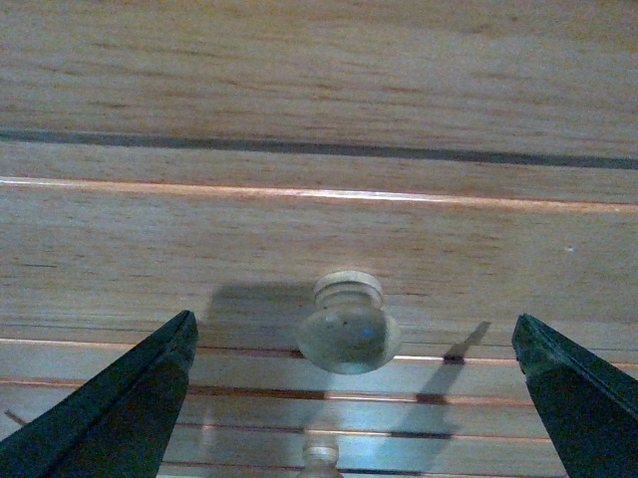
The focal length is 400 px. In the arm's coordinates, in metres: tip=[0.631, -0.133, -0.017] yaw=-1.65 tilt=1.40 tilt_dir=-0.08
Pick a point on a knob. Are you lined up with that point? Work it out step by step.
Knob: pixel (348, 334)
Spot straight below the gripper: (353, 328)
Error right in the picture ≈ -0.003 m
Error up in the picture ≈ -0.010 m
Picture right, in the arm's axes = (cos(yaw), sin(yaw)) = (cos(-1.65), sin(-1.65)) = (-0.079, -0.997)
Picture up, in the arm's axes = (-sin(yaw), cos(yaw)) = (0.997, -0.079)
Move = error right × picture right + error up × picture up = -0.003 × (-0.079, -0.997) + (-0.010) × (0.997, -0.079) = (-0.010, 0.004) m
New position = tip + move = (0.631, -0.133) + (-0.010, 0.004) = (0.621, -0.129) m
Distance to move = √((-0.010)² + 0.004²) = 0.011 m
Lined up (within 0.02 m)? 0.011 < 0.02, so yes
